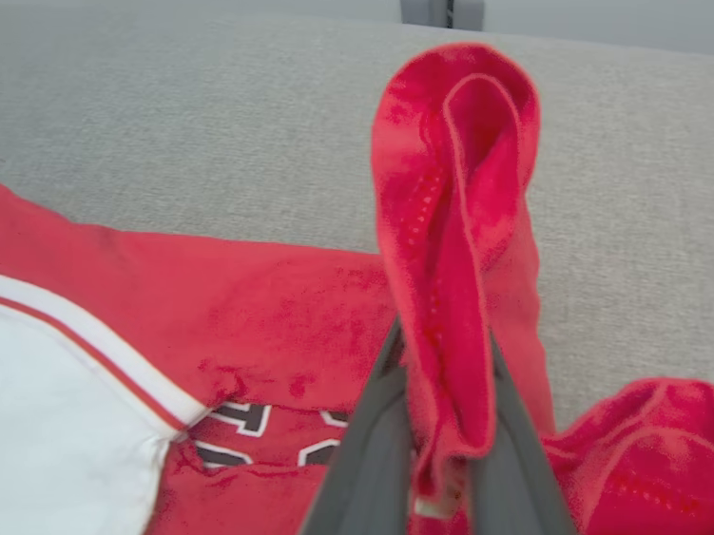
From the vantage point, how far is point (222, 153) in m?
0.29

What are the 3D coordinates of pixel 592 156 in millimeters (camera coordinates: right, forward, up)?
(138, 256, 67)

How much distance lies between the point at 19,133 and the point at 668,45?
2.206ft

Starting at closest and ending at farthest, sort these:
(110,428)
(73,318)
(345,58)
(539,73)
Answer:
(110,428) < (73,318) < (539,73) < (345,58)

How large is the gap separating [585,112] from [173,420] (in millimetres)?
281

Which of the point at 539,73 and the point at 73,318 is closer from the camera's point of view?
the point at 73,318

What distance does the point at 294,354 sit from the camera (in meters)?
0.21

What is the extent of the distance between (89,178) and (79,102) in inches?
3.10

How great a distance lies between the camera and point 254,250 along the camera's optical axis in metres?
0.24

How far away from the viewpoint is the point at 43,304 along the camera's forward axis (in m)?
0.23

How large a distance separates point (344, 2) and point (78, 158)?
47.2 cm

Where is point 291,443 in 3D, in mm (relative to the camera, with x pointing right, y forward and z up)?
(-26, 195, -72)

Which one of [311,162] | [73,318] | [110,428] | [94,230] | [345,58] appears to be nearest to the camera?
[110,428]

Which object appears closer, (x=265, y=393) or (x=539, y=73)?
(x=265, y=393)

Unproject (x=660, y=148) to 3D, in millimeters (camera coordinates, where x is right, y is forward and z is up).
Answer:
(182, 253, 73)

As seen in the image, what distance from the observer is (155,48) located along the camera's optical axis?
1.232 ft

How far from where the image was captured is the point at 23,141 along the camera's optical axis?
32.8 centimetres

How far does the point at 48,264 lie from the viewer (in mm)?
239

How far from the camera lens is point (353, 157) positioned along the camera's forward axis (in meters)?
0.28

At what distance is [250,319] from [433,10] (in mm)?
563

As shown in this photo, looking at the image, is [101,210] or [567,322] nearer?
[567,322]

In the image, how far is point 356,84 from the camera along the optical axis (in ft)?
1.05

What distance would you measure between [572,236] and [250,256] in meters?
0.16
